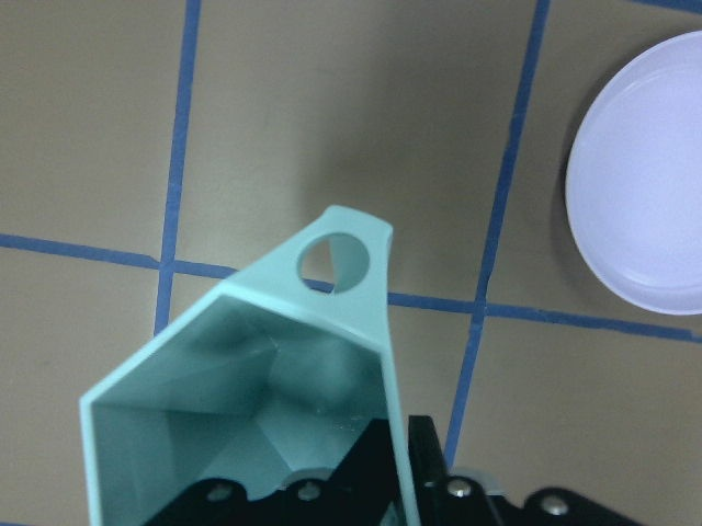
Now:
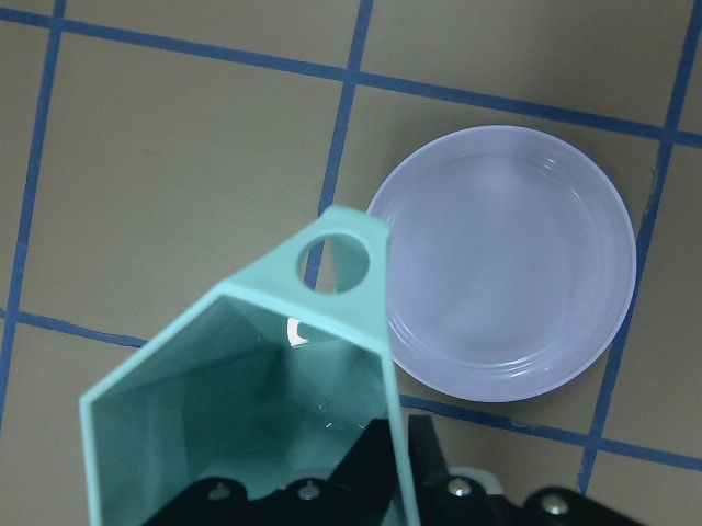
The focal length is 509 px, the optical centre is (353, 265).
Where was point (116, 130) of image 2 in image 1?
[283, 48]
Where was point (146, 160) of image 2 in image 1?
[318, 82]
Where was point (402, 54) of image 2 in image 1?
out of view
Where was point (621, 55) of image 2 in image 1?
out of view
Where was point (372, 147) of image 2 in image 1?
[566, 61]
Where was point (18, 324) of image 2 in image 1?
[175, 275]
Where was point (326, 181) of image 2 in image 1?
[517, 99]
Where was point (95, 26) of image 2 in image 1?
out of view
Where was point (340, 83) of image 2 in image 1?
out of view
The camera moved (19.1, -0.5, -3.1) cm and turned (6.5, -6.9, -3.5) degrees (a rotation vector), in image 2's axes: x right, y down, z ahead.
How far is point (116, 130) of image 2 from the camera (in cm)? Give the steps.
In image 1: (283, 48)
Lens distortion: small
Corrected for the turn = (283, 48) rotated by (-6.5, 6.9, 3.5) degrees = (357, 113)
Parallax in x = 357 - 116 = 241 px
Pixels from centre = 357 - 353 = 4 px
Depth = (focal length · move right - pixels from centre · move ahead) / parallax = (509 · 19.1 - 4 · (-3.1)) / 241 = (9721.9 - (-12.4)) / 241 = 9734.3 / 241 = 40.4 cm
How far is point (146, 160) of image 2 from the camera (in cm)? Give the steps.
In image 1: (318, 82)
Lens distortion: small
Corrected for the turn = (318, 82) rotated by (-6.5, 6.9, 3.5) degrees = (389, 145)
Parallax in x = 389 - 146 = 243 px
Pixels from centre = 389 - 353 = 36 px
Depth = (focal length · move right - pixels from centre · move ahead) / parallax = (509 · 19.1 - 36 · (-3.1)) / 243 = (9721.9 - (-111.6)) / 243 = 9833.5 / 243 = 40.5 cm
